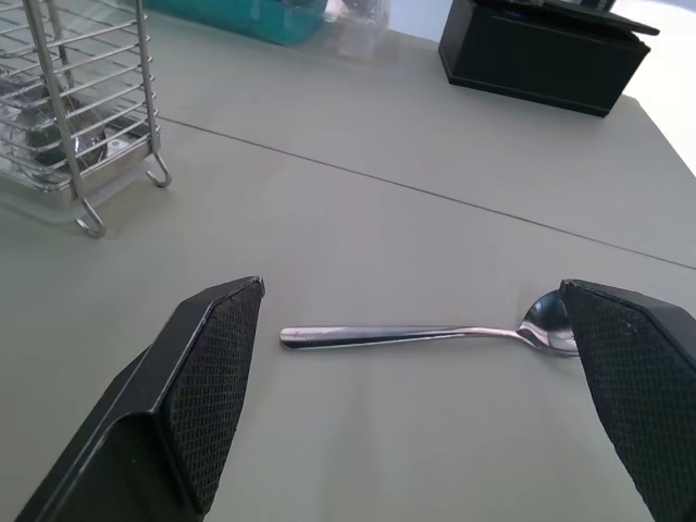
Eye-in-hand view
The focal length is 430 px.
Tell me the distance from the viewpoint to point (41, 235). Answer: 21.4 cm
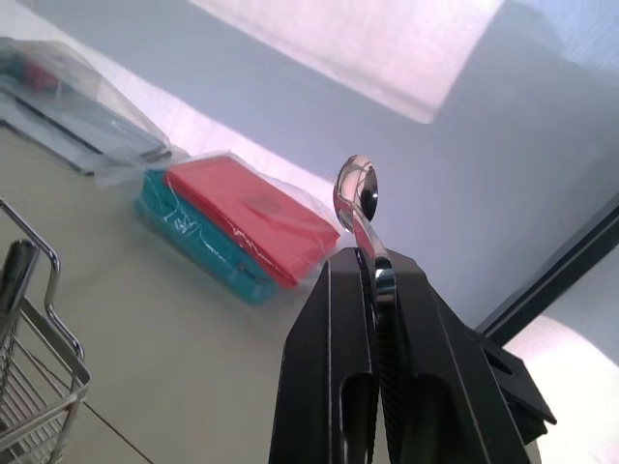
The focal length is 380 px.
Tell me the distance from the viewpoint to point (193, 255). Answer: 48.8 cm
